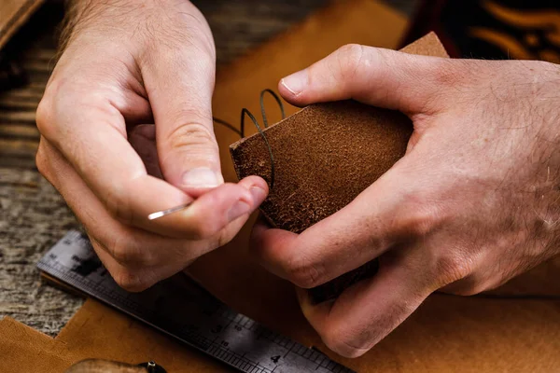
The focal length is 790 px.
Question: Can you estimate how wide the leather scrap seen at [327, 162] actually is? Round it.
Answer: around 0.07 m

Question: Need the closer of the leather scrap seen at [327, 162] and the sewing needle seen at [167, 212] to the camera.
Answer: the sewing needle

